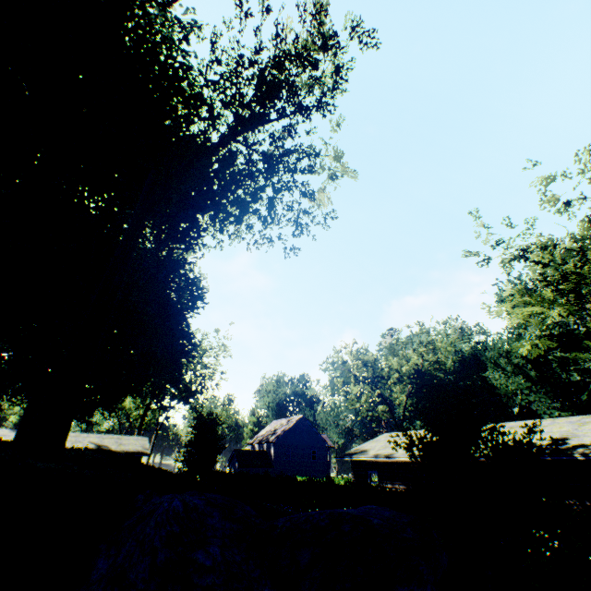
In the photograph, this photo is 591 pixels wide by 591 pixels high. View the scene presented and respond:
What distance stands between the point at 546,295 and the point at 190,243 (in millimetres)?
33980

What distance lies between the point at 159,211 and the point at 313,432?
44714mm

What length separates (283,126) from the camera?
44.3ft

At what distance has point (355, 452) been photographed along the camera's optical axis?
25234mm

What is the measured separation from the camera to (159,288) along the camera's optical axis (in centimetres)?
2464

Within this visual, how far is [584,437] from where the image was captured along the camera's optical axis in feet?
47.1

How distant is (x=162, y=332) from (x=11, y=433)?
24112mm

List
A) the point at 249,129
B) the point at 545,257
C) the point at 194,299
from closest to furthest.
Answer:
the point at 249,129 → the point at 545,257 → the point at 194,299

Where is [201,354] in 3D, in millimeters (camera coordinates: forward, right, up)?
(50594, -16048, -10040)

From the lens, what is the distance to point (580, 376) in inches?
1709

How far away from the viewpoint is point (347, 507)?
39.5 ft

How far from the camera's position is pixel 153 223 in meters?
18.3

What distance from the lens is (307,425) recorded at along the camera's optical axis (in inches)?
2009

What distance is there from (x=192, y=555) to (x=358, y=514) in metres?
2.94

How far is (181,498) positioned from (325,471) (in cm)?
5166

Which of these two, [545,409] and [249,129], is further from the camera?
[545,409]

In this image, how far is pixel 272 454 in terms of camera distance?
46094mm

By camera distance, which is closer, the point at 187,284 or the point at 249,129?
the point at 249,129

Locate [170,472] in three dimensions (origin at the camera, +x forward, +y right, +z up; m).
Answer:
(8.39, -3.55, -5.02)

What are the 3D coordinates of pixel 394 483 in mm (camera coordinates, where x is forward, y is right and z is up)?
(21281, 7149, -13534)

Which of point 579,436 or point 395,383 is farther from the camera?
point 395,383

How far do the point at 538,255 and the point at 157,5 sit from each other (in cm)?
2985

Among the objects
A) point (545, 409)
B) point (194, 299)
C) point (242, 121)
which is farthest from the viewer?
point (545, 409)
